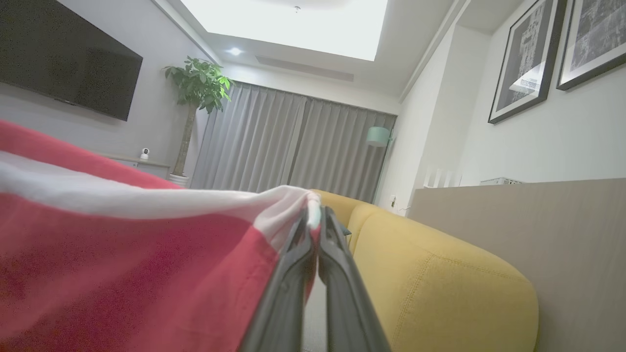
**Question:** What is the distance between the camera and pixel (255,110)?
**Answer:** 4.02 metres

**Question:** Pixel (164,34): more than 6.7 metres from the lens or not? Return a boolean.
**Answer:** False

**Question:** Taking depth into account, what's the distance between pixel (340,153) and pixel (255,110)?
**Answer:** 1.59 metres

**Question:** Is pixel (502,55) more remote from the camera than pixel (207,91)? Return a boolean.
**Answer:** False

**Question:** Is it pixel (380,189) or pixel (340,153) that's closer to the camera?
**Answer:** Pixel (380,189)

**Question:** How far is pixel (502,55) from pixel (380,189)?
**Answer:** 2.05 metres

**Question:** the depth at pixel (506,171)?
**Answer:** 1.21 metres

